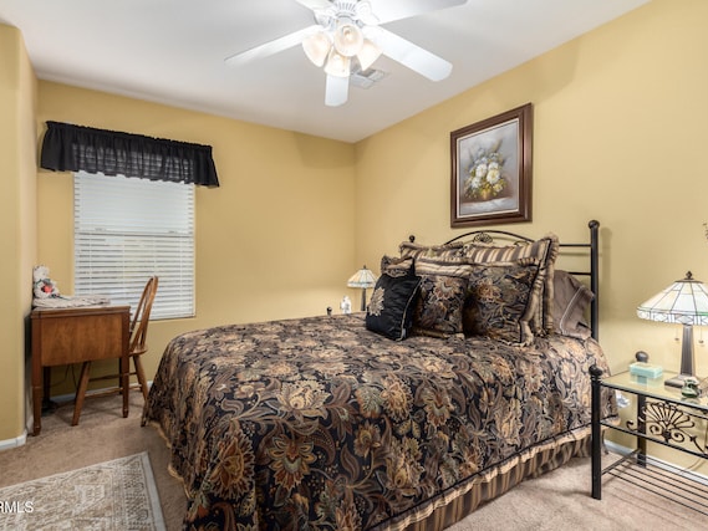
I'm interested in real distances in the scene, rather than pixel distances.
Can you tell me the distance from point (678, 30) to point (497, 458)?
8.00 feet

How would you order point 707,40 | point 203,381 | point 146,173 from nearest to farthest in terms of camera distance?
point 203,381 < point 707,40 < point 146,173

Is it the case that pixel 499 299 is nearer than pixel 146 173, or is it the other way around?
pixel 499 299

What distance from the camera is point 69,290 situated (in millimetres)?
3038

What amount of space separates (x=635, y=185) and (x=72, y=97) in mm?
4180

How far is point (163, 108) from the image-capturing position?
3415mm

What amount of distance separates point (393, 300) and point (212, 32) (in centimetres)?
206

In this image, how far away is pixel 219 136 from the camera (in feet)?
12.2

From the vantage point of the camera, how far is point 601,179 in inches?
93.8

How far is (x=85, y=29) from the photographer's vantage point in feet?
7.54

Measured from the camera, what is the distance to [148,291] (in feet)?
9.35

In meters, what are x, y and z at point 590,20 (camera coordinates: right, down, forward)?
(1.44, -1.49, 2.30)

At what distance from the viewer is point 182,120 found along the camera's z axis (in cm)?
351

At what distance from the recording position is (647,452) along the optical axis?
7.31 ft

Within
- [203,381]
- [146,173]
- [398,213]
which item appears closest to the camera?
[203,381]

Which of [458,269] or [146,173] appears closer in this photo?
[458,269]

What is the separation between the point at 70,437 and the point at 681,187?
3998 mm

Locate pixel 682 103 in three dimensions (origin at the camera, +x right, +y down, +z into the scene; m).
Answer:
(1.76, -0.87, 2.04)

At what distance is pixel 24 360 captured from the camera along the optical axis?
2.39 metres

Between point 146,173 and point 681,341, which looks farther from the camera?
point 146,173

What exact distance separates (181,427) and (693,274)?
8.84ft

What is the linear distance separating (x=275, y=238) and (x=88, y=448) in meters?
2.45

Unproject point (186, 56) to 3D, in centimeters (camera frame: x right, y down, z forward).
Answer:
(-121, -150, 262)
